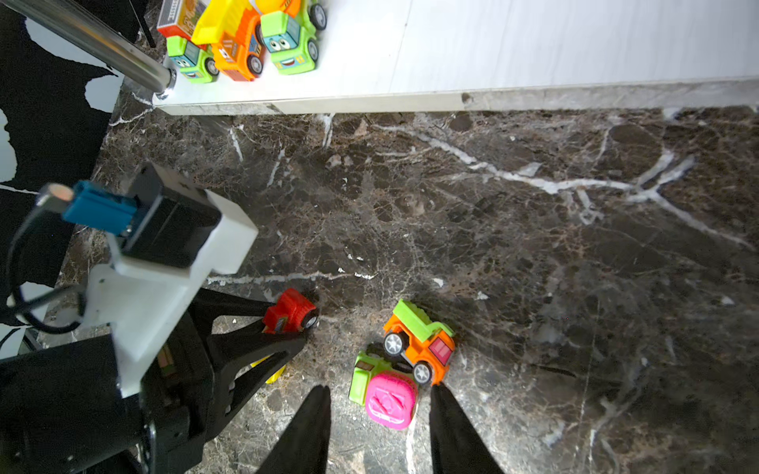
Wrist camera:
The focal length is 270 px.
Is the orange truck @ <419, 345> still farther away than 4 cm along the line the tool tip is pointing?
yes

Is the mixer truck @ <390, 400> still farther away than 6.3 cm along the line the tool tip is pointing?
no

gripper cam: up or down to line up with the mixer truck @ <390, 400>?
down

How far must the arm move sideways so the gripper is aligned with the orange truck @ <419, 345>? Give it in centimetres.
2.6 cm right

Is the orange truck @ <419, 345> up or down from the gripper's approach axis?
down

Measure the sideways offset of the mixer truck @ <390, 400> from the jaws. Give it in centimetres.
0.8 cm right

